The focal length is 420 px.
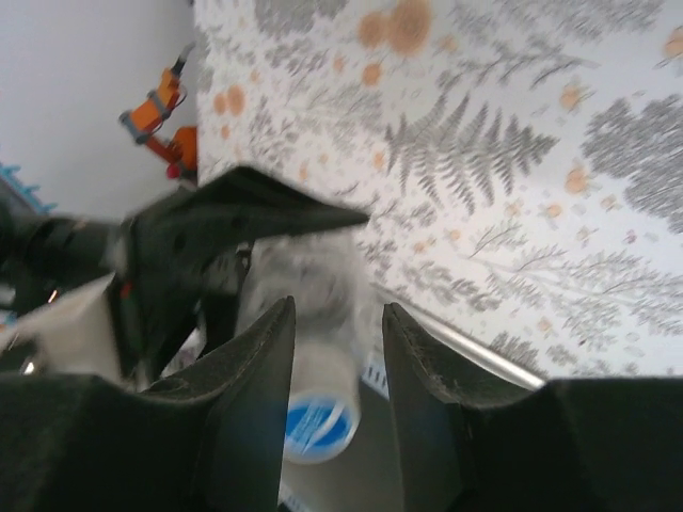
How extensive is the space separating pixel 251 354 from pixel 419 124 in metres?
0.333

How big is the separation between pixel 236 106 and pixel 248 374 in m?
0.548

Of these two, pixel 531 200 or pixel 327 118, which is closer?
pixel 531 200

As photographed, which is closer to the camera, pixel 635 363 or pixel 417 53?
pixel 635 363

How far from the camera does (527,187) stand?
1.076ft

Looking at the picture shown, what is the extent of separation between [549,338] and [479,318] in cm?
6.1

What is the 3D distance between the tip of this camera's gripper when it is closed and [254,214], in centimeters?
6.7

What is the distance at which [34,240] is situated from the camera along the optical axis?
0.652 ft

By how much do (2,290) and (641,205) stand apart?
375 millimetres

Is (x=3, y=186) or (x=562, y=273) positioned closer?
(x=562, y=273)

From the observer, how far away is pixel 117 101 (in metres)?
0.613

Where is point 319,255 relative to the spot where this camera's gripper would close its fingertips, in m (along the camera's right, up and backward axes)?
(-0.010, 0.019, -0.060)

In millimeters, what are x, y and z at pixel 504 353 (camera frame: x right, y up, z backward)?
(145, -90, -378)

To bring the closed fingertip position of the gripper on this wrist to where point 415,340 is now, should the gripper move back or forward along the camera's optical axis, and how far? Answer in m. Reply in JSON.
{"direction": "back", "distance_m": 0.047}

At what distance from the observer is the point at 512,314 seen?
1.190ft

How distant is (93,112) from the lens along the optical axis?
595 millimetres

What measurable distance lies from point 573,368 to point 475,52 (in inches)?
10.45

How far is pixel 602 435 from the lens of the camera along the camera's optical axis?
1.24 inches

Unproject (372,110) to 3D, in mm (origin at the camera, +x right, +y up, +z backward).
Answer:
(29, 142, -412)

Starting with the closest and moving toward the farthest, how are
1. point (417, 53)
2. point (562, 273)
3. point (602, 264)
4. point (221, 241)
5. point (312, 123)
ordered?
point (221, 241) → point (602, 264) → point (562, 273) → point (417, 53) → point (312, 123)

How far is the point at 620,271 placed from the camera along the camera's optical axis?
11.72 inches

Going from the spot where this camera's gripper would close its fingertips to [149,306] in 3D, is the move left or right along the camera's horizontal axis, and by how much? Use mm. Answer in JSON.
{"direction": "left", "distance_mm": 77}

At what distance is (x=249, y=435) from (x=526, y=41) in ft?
1.086

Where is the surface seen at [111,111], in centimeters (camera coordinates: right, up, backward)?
(-34.1, 21.0, -61.2)

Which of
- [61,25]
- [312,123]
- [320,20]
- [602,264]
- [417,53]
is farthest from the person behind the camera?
[61,25]

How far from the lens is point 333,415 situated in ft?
0.448

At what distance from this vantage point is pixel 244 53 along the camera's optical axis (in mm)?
527
